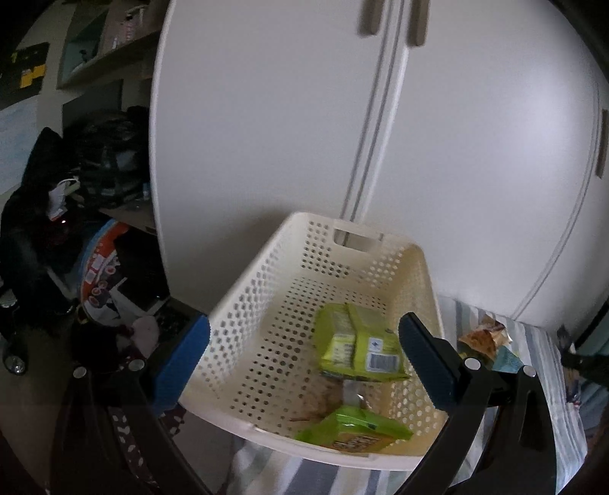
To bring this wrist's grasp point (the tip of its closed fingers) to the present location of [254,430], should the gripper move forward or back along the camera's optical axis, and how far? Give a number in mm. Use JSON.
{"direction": "back", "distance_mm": 31}

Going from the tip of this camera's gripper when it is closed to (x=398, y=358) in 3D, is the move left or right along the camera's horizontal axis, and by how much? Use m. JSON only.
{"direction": "right", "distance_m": 0.086}

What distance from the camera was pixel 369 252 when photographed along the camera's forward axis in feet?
1.094

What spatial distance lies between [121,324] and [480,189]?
1.165 metres

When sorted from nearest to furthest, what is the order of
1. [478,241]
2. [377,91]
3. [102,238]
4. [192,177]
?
[377,91] < [478,241] < [192,177] < [102,238]

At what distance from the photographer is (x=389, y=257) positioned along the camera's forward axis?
32.7 cm

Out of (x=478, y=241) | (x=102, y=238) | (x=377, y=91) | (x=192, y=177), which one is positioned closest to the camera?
(x=377, y=91)

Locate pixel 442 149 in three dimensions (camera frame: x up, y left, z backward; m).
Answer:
(0.140, -0.196, -0.267)

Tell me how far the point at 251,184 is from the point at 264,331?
0.238 metres

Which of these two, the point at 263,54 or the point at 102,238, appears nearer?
the point at 263,54

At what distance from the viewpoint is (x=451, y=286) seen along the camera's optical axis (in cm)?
36.8

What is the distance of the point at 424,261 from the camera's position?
270mm

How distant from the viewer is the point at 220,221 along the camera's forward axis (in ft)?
1.423

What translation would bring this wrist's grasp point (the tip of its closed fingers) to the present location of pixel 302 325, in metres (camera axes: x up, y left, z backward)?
(-0.064, 0.001, -0.160)

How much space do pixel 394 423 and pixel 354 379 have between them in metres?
0.056

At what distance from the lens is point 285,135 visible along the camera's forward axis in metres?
0.321

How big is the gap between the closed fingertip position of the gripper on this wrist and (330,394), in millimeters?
107

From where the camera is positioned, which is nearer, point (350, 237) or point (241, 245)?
point (350, 237)

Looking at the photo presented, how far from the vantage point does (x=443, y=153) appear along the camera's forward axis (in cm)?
26.9

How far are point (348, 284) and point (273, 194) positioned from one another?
0.618ft

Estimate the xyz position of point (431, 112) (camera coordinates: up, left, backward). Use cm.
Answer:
(18.6, -17.7, -24.6)

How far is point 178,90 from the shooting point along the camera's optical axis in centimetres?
31.5

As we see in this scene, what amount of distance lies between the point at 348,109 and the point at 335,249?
0.204m

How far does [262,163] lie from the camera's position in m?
0.354

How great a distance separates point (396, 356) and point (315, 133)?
0.980 feet

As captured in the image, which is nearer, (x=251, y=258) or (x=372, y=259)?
(x=372, y=259)

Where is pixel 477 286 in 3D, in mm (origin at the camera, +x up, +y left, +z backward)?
(-72, -330, -349)
